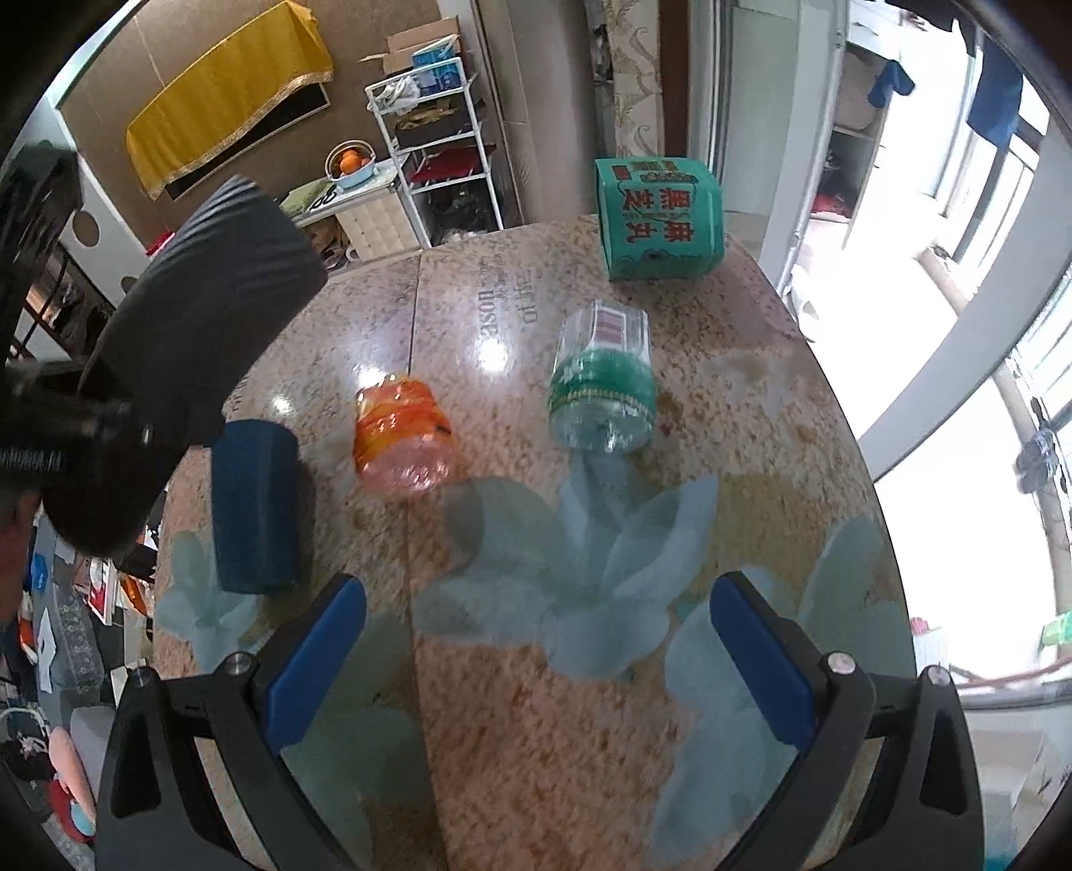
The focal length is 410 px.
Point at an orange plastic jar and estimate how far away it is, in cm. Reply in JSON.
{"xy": [401, 436], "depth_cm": 21.6}
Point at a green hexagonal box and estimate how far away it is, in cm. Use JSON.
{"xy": [660, 218], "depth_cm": 25.1}
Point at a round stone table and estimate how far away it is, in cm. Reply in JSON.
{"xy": [737, 416], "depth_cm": 26.0}
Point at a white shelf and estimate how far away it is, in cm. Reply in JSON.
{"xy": [435, 135], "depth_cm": 103.8}
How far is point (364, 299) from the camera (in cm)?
37.4
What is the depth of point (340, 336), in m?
0.35
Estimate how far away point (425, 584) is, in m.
0.24
